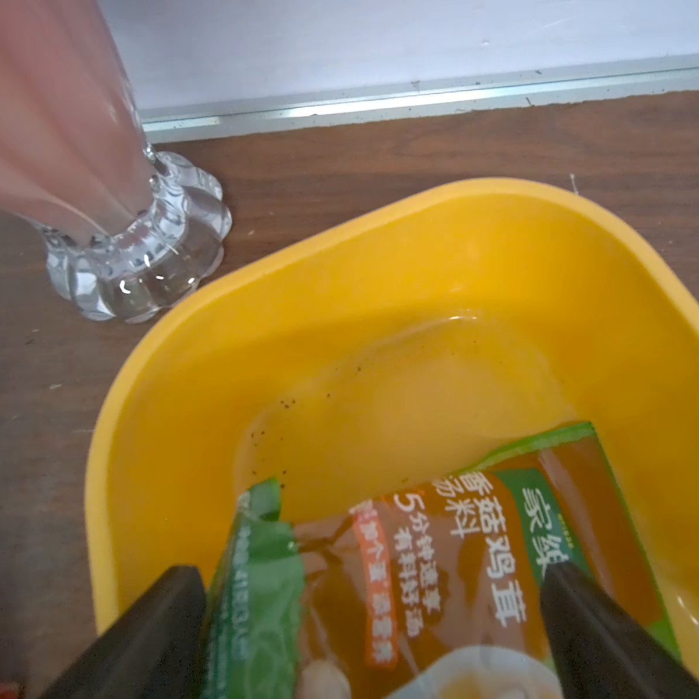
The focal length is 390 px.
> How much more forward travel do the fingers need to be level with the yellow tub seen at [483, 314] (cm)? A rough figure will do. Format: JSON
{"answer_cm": 10}
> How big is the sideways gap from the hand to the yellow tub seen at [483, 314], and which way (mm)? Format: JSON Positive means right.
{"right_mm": 56}
